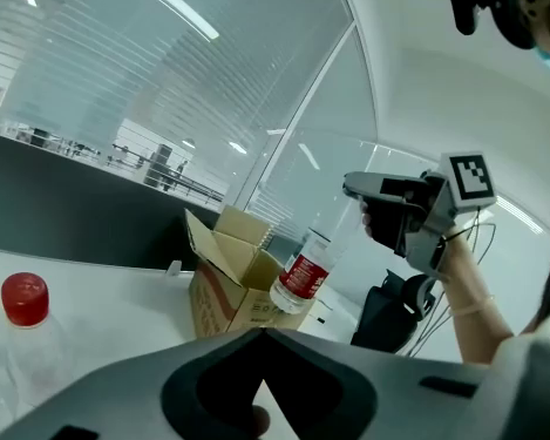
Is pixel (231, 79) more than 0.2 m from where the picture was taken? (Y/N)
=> Y
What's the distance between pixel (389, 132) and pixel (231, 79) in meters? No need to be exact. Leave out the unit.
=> 1.90
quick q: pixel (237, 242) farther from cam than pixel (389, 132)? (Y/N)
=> N
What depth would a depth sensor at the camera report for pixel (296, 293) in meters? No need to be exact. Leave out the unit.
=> 0.24
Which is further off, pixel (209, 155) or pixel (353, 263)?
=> pixel (353, 263)
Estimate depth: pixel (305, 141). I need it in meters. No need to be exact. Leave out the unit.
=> 0.86
